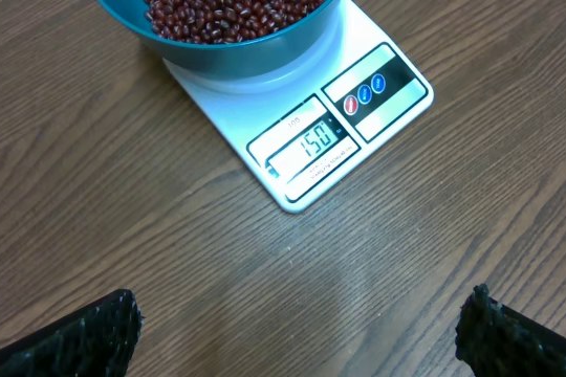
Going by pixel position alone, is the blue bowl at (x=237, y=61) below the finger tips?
no
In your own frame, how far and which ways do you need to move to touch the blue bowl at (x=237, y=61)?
left by 39 millimeters; up by 53 millimeters; forward by 138 millimeters
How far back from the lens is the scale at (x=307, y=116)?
257 millimeters
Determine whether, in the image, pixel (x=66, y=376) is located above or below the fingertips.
below
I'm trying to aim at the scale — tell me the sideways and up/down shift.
right by 2 millimeters; up by 9 millimeters
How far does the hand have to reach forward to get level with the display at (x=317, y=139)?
175 millimeters
